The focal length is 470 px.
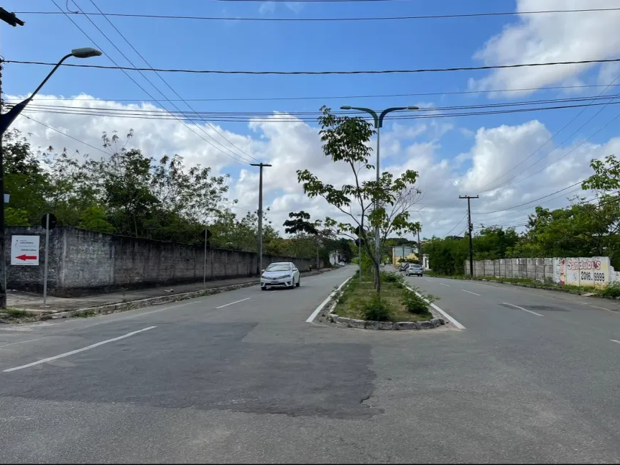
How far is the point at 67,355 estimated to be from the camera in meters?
7.88

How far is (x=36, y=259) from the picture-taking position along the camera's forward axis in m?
15.2

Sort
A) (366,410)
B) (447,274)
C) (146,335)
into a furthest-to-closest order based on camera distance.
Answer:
(447,274)
(146,335)
(366,410)

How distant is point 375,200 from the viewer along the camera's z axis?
12814 mm

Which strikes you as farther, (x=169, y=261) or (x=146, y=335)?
(x=169, y=261)

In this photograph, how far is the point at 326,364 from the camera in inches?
286

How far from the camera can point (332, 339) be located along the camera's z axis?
958 centimetres

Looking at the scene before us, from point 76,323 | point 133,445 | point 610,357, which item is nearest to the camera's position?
point 133,445

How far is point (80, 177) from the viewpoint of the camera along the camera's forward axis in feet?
85.1

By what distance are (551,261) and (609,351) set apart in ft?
93.0

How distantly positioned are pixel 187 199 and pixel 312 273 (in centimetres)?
3872

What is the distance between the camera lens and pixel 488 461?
385 centimetres

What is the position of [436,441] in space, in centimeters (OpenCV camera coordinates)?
(113, 186, 422)

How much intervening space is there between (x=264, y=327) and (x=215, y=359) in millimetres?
3641

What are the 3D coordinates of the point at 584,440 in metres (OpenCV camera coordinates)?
(2.49, 1.88, 4.29)

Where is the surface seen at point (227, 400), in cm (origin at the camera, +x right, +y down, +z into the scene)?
(-94, 191, 538)

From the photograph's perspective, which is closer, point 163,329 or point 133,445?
point 133,445

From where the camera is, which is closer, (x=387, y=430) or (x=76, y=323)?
(x=387, y=430)

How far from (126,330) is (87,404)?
5636 millimetres

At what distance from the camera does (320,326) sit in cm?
1152

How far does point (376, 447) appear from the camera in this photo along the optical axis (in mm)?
4090

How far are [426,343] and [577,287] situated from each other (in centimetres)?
2321

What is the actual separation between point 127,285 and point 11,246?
6.49 m
